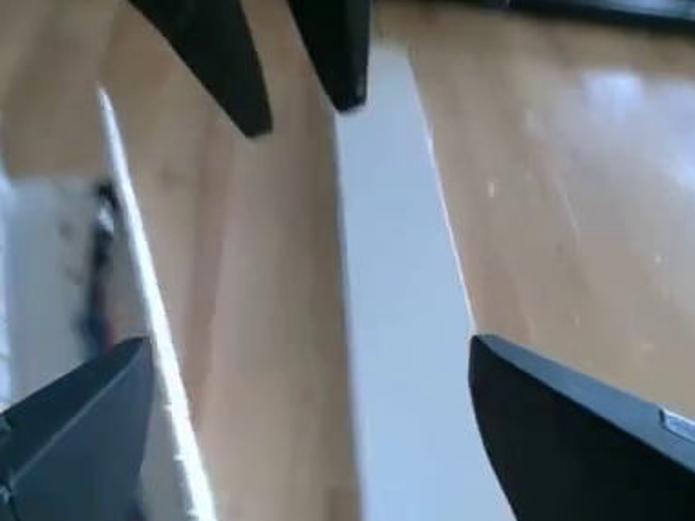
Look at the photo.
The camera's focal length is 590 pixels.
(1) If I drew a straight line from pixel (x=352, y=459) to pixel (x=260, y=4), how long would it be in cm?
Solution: 32.6 cm
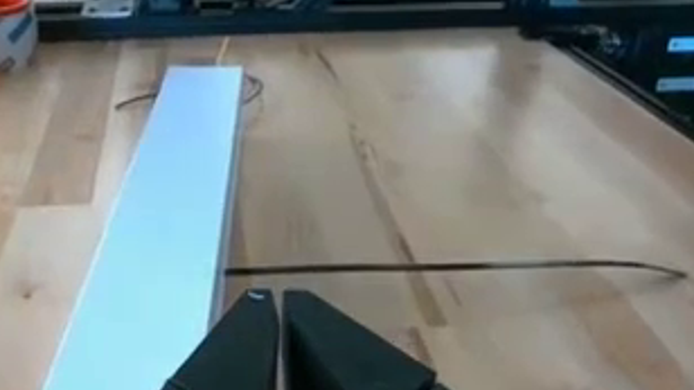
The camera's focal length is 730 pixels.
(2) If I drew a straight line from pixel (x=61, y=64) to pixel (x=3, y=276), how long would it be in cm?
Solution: 33.3 cm
